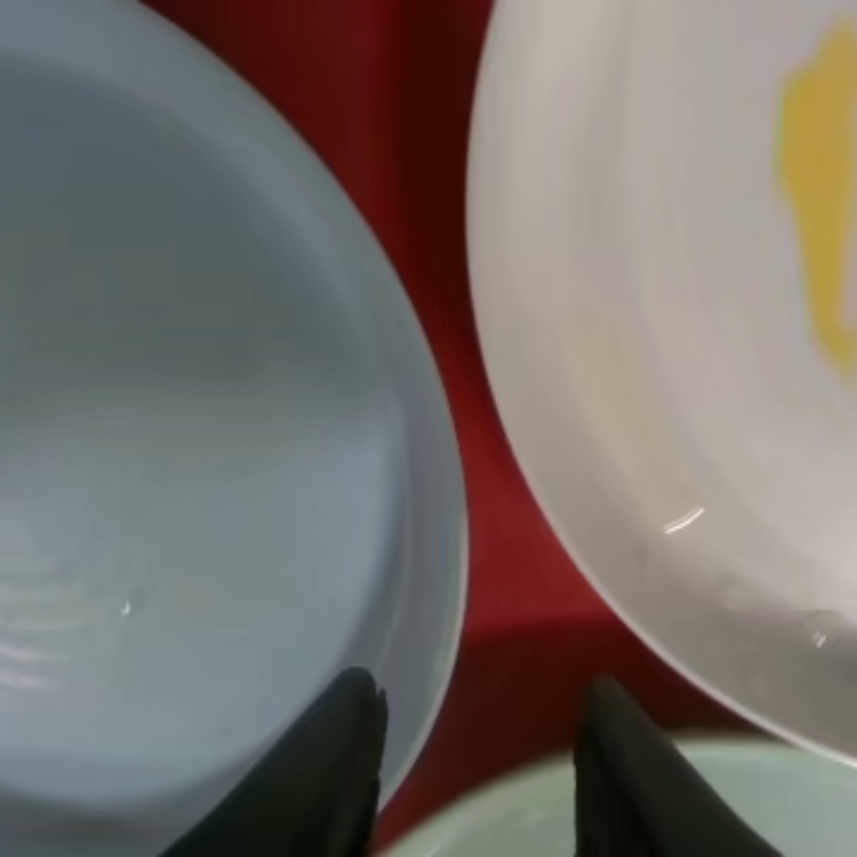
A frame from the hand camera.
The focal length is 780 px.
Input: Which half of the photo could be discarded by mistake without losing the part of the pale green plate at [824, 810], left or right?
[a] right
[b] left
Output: [b] left
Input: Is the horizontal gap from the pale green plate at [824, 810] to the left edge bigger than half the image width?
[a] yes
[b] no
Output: [a] yes
